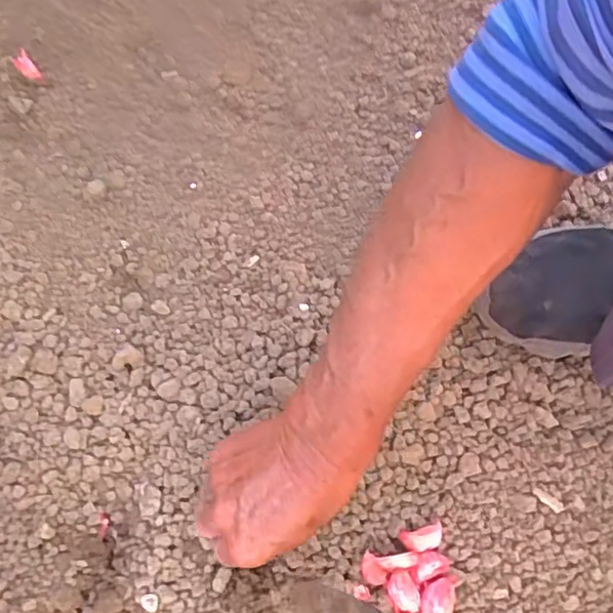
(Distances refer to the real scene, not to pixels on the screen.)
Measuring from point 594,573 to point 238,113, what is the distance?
48.9cm

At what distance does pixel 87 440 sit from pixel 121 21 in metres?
0.400

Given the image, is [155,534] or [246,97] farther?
[246,97]

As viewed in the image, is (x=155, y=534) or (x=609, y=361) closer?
(x=609, y=361)

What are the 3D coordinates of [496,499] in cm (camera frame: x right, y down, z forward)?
(14.8, 15.1, 48.5)

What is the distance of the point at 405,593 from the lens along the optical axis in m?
0.434

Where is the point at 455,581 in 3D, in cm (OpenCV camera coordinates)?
(11.1, 20.4, 46.2)

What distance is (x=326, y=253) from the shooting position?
0.545m

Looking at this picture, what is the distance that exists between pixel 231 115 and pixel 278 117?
0.044 m

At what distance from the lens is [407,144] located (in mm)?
582

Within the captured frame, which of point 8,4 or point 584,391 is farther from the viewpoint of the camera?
point 8,4

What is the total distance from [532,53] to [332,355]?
0.185 m

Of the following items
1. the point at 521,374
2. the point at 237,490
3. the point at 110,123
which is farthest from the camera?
the point at 110,123

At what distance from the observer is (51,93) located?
1.922 feet

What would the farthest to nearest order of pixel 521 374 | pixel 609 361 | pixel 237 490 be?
pixel 521 374 → pixel 237 490 → pixel 609 361

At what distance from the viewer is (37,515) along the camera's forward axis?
46.2 centimetres

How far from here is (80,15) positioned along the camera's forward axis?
608 mm

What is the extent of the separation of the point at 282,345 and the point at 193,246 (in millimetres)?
119

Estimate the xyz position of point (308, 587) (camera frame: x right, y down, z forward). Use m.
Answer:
(0.001, 0.186, 0.411)

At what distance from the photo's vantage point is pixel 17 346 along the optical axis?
49.8 centimetres

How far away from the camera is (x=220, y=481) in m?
0.394

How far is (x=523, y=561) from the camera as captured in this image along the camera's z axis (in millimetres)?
471

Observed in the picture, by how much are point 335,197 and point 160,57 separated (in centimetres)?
21.7
